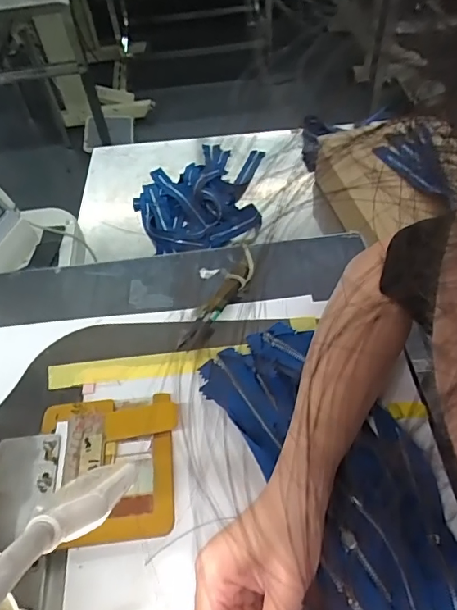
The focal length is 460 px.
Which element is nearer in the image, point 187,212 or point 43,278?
point 43,278

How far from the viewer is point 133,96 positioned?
2302 millimetres

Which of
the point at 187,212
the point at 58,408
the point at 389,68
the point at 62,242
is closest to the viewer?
the point at 58,408

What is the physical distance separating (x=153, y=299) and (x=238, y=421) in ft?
0.530

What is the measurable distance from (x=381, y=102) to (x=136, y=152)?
5.446 ft

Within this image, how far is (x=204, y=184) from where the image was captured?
0.927 m

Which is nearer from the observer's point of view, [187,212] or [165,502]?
[165,502]

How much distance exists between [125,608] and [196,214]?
0.722m

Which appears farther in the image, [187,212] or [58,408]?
[187,212]

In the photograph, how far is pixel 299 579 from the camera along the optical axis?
26.7 cm

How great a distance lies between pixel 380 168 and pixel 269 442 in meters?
0.796

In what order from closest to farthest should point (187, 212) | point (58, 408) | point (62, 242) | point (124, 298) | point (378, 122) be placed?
point (58, 408), point (124, 298), point (62, 242), point (187, 212), point (378, 122)

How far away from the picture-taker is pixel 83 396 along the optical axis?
405 millimetres

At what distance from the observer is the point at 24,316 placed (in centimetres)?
46.7

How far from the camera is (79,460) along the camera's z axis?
367 millimetres

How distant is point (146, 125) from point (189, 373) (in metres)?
2.053

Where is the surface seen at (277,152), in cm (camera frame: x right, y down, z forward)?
(10.7, -33.6, 101.4)

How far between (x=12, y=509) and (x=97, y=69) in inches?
104.75

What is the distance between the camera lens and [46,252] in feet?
2.308

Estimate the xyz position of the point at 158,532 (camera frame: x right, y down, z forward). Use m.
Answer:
(-0.052, 0.167, 0.336)

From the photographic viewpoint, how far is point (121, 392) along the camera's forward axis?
0.408 meters

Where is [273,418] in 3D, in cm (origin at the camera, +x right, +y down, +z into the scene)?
(3.7, 9.3, 37.7)

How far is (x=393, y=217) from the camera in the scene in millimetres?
1030
